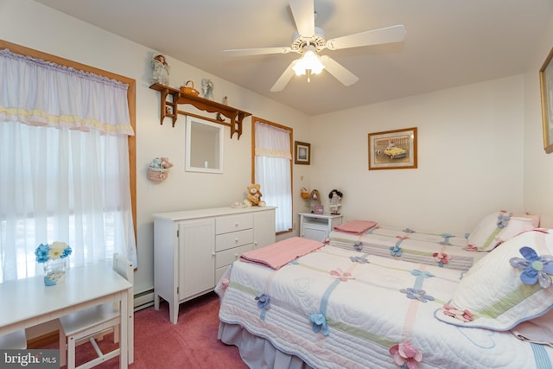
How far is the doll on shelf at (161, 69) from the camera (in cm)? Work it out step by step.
Edge pixels: (160, 54), (161, 83)
Real size ≈ 28.1 cm
Size in the image = √((161 − 160)² + (83 − 54)²) = 29 px
Focal length ≈ 230 px
Depth = focal length × real size / size in the image = 230 × 28.1 / 29 = 222.9 cm
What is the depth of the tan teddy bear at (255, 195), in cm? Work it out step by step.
Edge pixels: (254, 183), (254, 206)
Real size ≈ 29.9 cm
Size in the image = 206 − 183 = 23 px
Depth = focal length × real size / size in the image = 230 × 29.9 / 23 = 299.0 cm
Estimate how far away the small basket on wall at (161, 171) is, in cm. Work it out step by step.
Edge pixels: (147, 168), (172, 167)
Real size ≈ 24.1 cm
Size in the image = √((172 − 147)² + (168 − 167)²) = 25 px
Depth = focal length × real size / size in the image = 230 × 24.1 / 25 = 221.7 cm
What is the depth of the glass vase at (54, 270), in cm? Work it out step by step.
Edge pixels: (55, 259), (55, 285)
Real size ≈ 16.4 cm
Size in the image = 285 − 259 = 26 px
Depth = focal length × real size / size in the image = 230 × 16.4 / 26 = 145.1 cm
